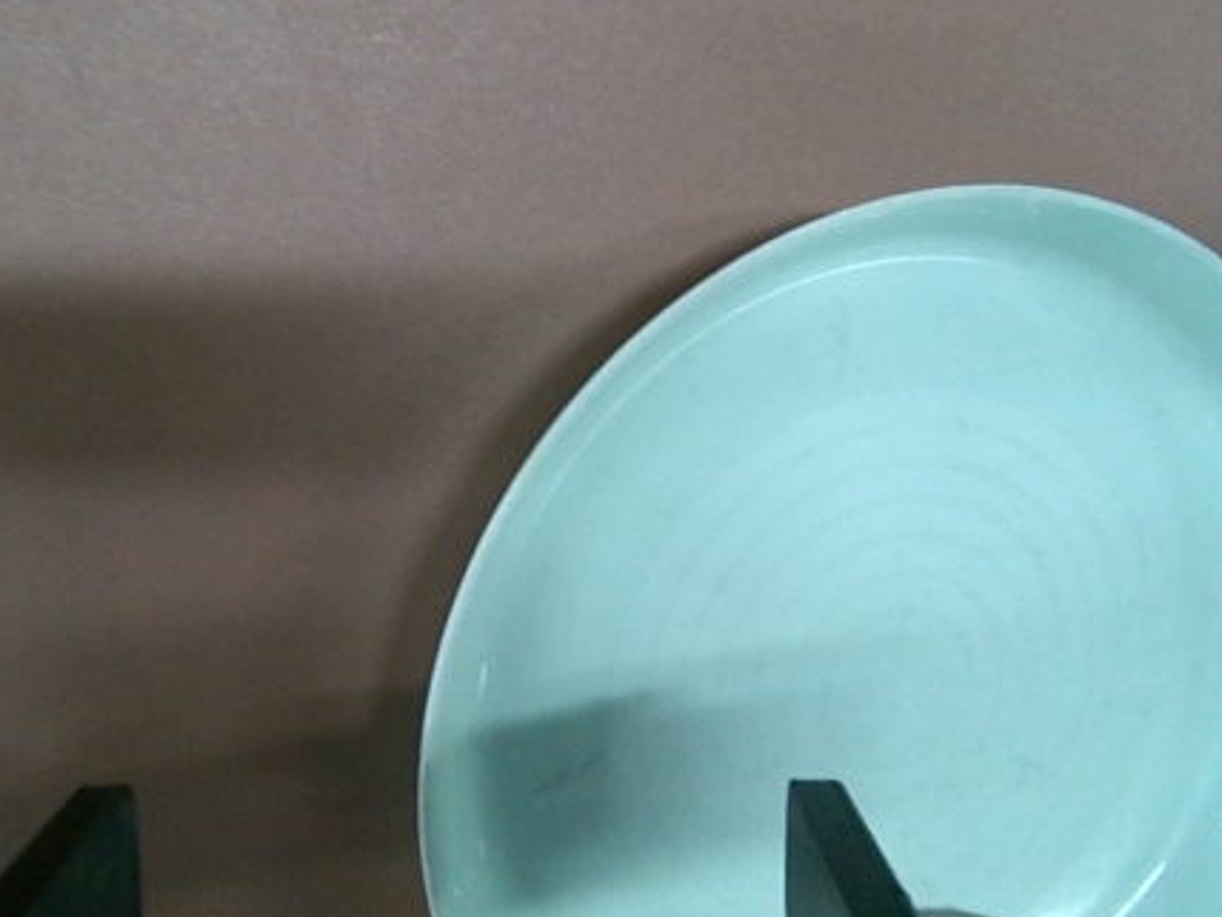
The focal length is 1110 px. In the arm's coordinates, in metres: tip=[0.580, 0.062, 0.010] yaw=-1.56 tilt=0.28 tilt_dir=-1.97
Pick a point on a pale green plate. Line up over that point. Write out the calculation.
Pale green plate: at (957, 512)
Where the gripper would land: (450, 776)
Gap right in the image ~ 0.096 m
Gap up in the image ~ 0.030 m
Image right, in the arm's axes = (cos(yaw), sin(yaw)) = (cos(-1.56), sin(-1.56)) = (0.011, -1.000)
Image up, in the arm's axes = (-sin(yaw), cos(yaw)) = (1.000, 0.011)
Move = gap right * image right + gap up * image up = 0.096 * (0.011, -1.000) + 0.030 * (1.000, 0.011) = (0.031, -0.096) m
Target = tip + move = (0.580, 0.062) + (0.031, -0.096) = (0.611, -0.034) m
Length of the move = sqrt(0.031**2 + (-0.096)**2) = 0.101 m
Lined up to begin with (within 0.02 m)? 0.101 >= 0.02, so no
